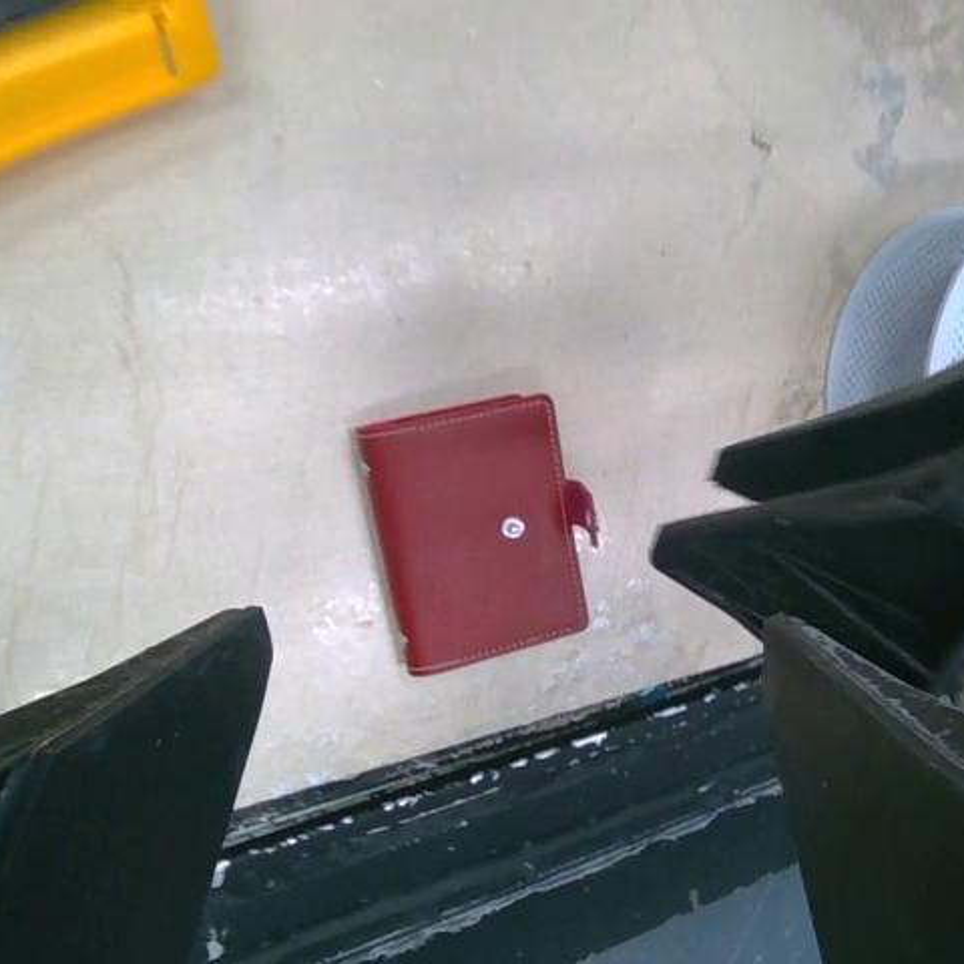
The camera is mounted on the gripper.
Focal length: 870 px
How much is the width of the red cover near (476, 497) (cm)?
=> 9.0 cm
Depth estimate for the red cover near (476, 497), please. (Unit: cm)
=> 34.9 cm
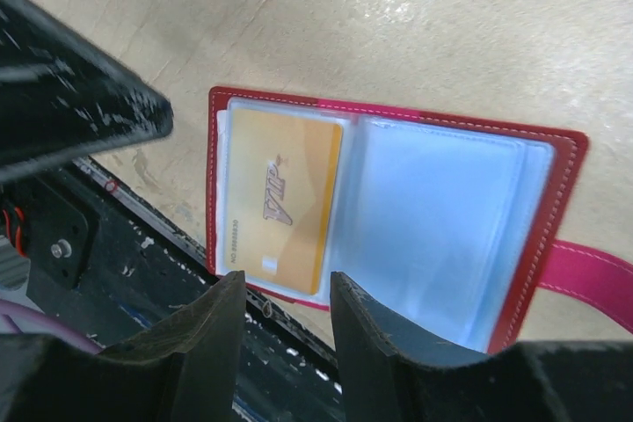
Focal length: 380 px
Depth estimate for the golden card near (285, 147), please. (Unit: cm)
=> 17.5 cm
